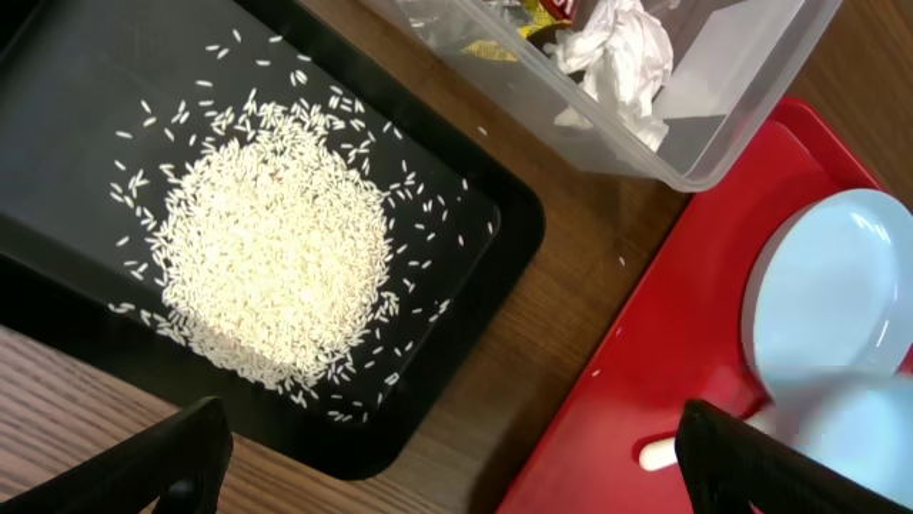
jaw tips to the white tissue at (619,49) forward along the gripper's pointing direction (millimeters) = 188
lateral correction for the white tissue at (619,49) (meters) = 0.083 to the right
